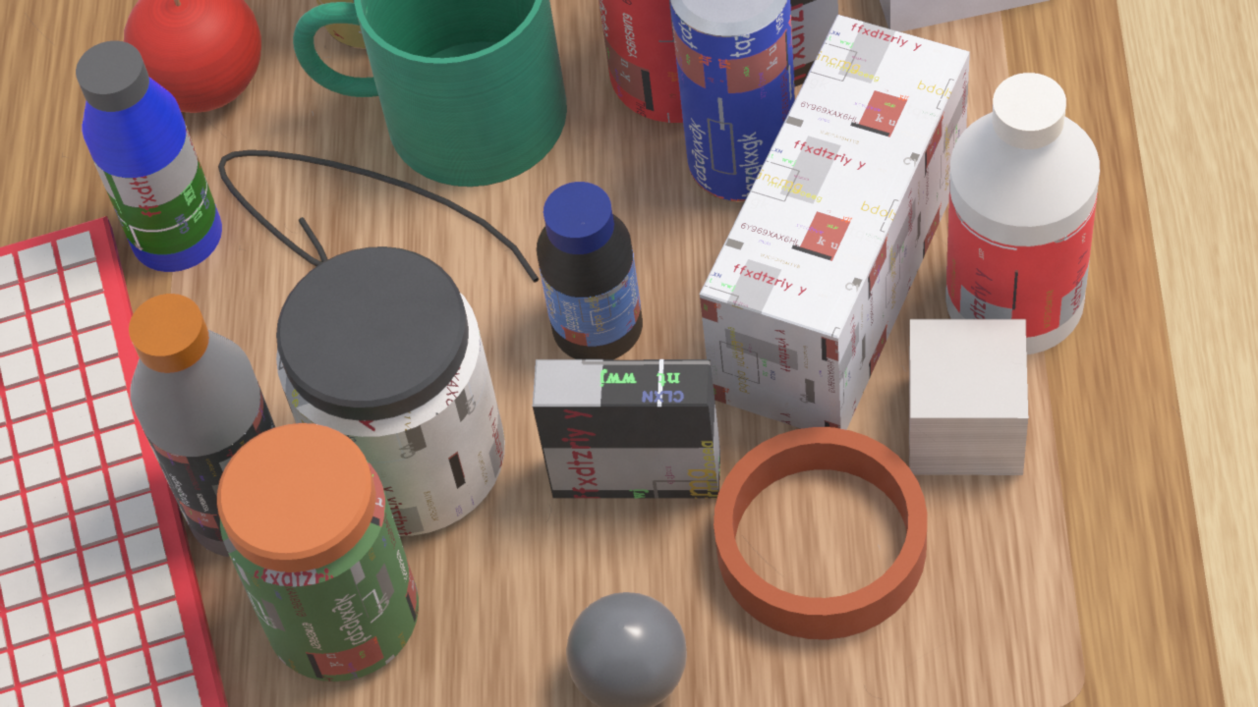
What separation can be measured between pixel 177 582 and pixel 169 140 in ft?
0.658

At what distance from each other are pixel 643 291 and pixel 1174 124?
0.995 m

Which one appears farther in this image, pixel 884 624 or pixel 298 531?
pixel 884 624

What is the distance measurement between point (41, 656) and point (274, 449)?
0.161m

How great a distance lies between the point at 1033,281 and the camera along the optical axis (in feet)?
3.763

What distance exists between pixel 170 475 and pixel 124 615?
0.236ft

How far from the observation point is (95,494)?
3.877ft

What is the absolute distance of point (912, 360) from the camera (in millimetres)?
1143

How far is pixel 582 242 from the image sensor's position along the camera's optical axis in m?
1.143

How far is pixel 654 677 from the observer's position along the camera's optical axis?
1.087 metres

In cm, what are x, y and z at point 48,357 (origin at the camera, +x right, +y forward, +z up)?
(-27.0, 122.3, -0.2)

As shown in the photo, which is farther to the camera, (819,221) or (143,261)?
(143,261)

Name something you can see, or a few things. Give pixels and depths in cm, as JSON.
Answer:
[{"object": "jar", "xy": [317, 552], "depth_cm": 104.4}]

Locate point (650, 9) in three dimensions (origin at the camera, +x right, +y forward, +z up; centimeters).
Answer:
(1.0, 120.6, 15.8)

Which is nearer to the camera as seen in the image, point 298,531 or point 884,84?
point 298,531

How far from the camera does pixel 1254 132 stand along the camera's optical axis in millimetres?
2107

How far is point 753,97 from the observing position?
1.184 meters

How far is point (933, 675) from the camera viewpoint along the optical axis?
1.119 m
